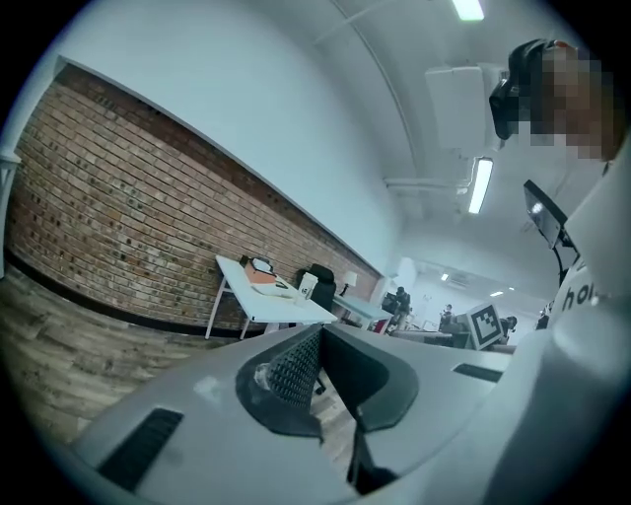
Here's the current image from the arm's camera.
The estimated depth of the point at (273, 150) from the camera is 1.00 m.
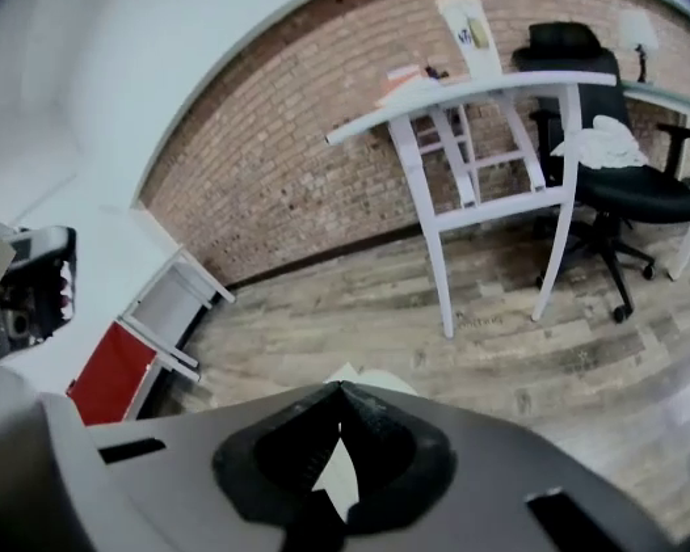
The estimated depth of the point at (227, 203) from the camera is 1.34 m.
